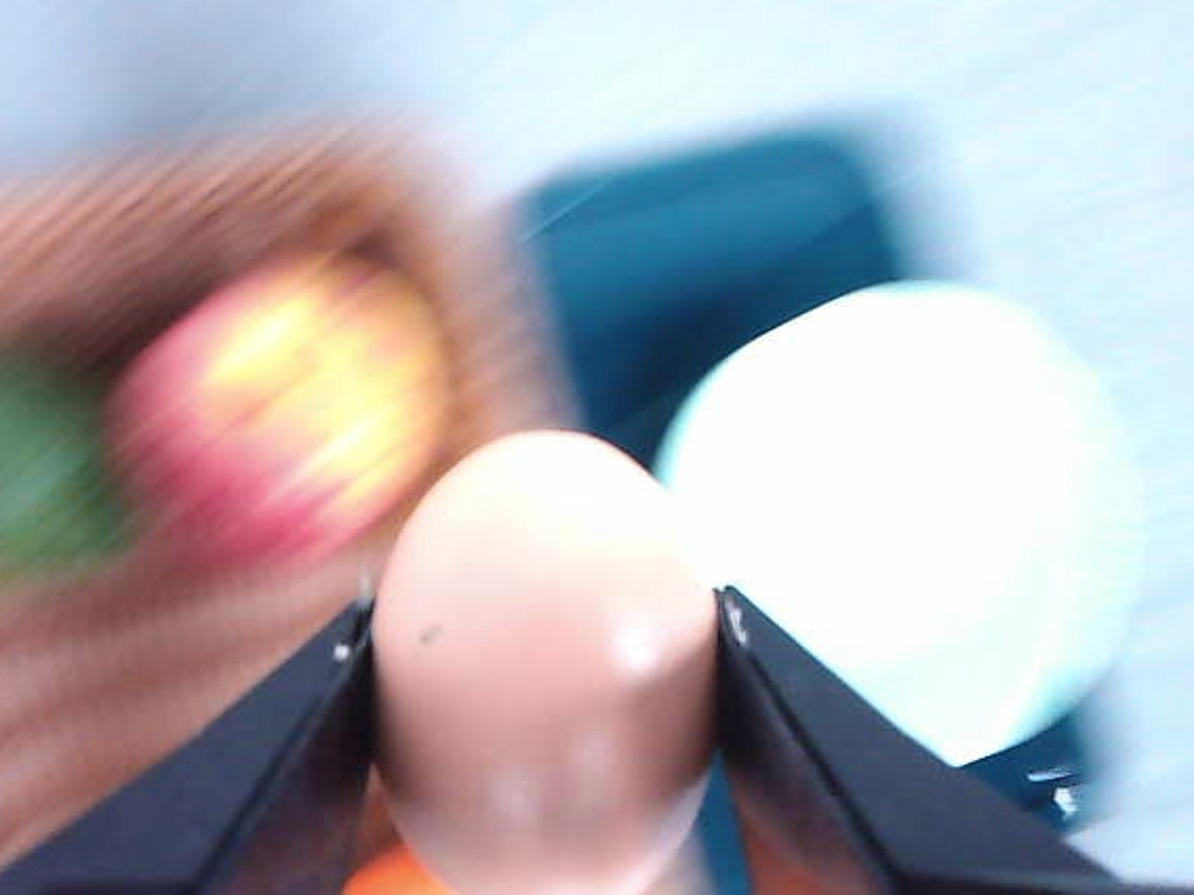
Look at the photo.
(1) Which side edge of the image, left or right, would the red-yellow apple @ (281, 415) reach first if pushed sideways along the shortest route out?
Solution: Left
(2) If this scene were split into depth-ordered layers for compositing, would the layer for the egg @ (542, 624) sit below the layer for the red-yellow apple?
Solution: No
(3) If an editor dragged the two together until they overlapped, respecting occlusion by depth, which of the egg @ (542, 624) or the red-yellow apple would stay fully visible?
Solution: The egg
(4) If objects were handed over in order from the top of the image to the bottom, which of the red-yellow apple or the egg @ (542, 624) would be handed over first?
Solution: The red-yellow apple
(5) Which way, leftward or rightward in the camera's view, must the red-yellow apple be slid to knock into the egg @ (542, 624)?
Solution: Rightward
